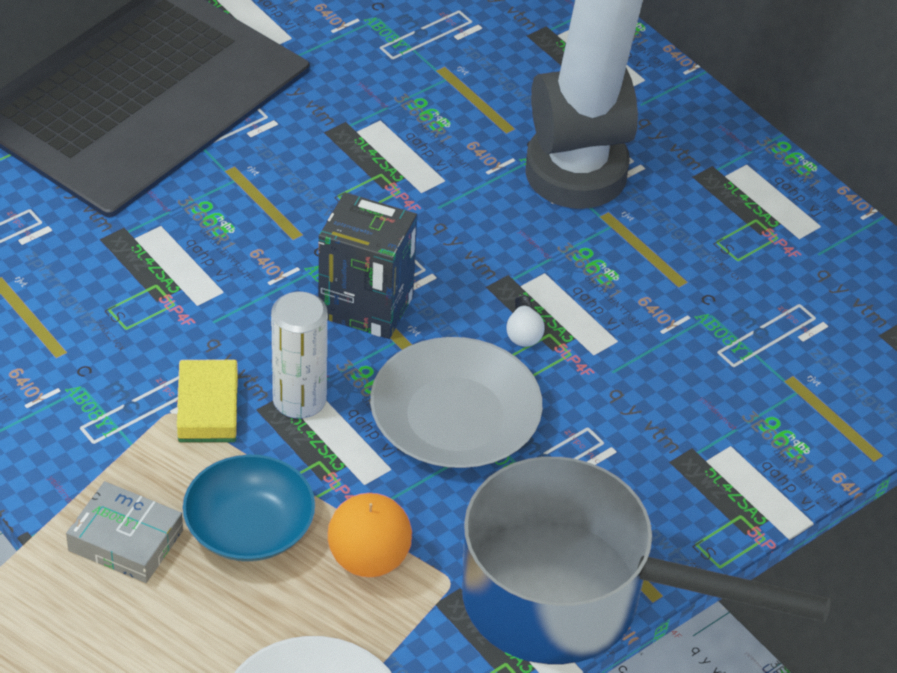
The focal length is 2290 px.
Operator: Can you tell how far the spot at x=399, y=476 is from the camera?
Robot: Approx. 2.23 m.
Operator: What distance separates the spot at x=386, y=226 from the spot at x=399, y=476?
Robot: Approx. 0.25 m.
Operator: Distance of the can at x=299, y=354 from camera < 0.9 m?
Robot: No.
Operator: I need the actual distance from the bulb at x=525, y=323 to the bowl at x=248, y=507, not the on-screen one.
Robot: Approx. 0.35 m.
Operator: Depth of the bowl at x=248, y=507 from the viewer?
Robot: Approx. 2.19 m.
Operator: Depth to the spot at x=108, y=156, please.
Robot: Approx. 2.50 m.
